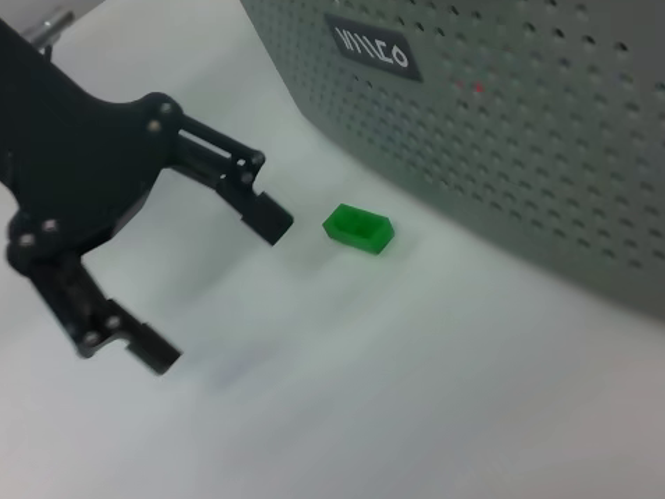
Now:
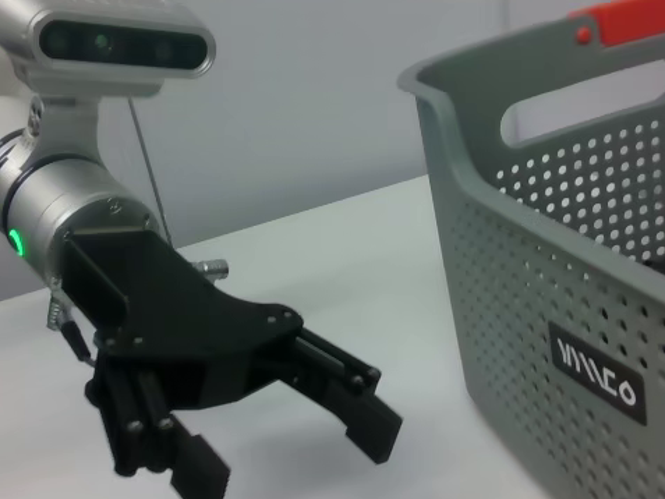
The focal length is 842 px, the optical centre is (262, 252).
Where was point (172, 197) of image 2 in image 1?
out of view
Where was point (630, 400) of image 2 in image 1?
[404, 62]
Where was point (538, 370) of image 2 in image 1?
[334, 66]
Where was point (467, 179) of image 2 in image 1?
out of view
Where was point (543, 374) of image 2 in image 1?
[338, 68]
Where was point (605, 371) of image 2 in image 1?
[377, 42]
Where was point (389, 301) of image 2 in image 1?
[218, 54]
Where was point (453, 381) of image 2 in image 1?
[289, 109]
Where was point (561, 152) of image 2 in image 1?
out of view
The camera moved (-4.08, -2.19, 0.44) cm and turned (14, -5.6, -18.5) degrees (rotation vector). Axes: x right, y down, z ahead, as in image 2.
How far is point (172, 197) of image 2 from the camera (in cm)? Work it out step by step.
Same point in image 1: out of view, so can't triangulate
Estimated depth ~ 82.0 cm
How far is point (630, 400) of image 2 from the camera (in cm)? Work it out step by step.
Same point in image 1: (404, 62)
Lens distortion: small
With the camera's turn undone = (404, 62) rotated by (-14, 5.6, 18.5) degrees = (507, 334)
Disparity in x = 507 - 630 = -123 px
Pixels from centre = 507 - 262 = 245 px
Depth = (focal length * move right - pixels from centre * move ahead) / disparity = (842 * (-4.08) - 245 * 0.44) / (-123) = (-3435.36 - 107.8) / (-123) = -3543.16 / (-123) = 28.8 cm
